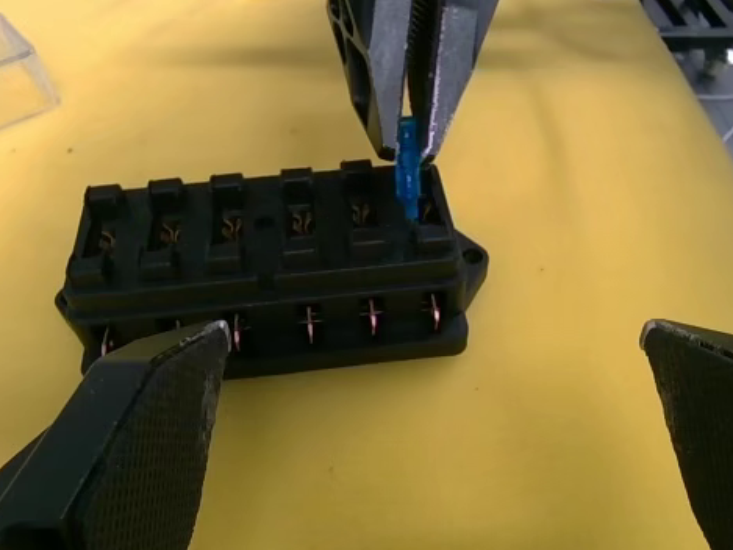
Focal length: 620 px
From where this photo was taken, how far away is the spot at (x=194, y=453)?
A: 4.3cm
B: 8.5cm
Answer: B
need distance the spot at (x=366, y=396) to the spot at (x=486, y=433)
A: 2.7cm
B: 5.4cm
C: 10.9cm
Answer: A
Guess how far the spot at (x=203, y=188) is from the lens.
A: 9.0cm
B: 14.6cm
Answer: B
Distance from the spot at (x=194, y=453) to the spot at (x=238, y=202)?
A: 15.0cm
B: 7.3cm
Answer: B
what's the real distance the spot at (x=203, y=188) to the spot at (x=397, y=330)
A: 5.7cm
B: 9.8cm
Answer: A
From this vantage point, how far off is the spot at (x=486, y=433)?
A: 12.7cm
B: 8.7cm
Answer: A
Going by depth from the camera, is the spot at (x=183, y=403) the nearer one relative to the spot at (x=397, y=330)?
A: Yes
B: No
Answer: A
